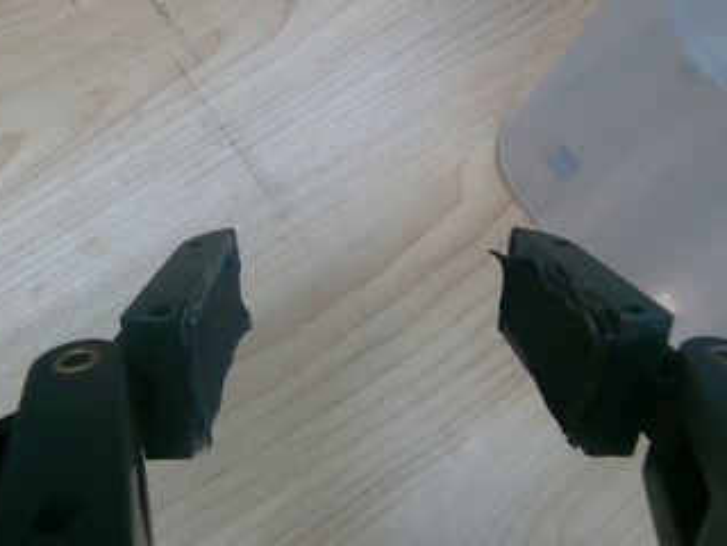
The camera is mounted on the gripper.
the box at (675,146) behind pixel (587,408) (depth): 0.049 m.
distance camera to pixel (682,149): 0.130 m.
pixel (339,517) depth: 0.159 m.
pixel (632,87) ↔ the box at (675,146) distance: 0.019 m.
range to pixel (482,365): 0.178 m.
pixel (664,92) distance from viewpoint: 0.123 m.
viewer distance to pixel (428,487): 0.165 m.
